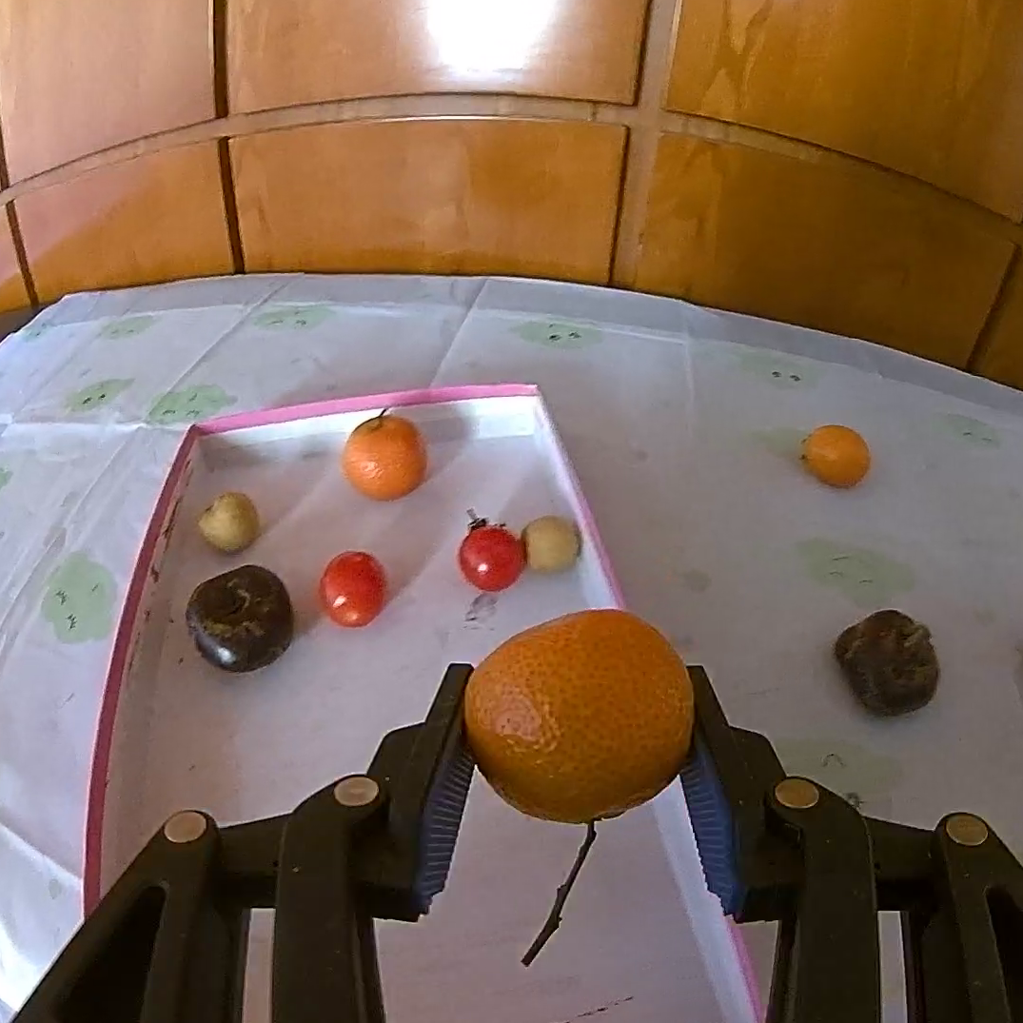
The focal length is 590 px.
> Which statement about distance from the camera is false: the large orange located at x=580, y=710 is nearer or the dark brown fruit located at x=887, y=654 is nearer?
the dark brown fruit is nearer
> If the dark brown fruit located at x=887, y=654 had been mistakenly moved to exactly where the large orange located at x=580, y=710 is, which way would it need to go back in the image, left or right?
right
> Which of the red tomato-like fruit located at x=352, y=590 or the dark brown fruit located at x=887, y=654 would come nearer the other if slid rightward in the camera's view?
the red tomato-like fruit
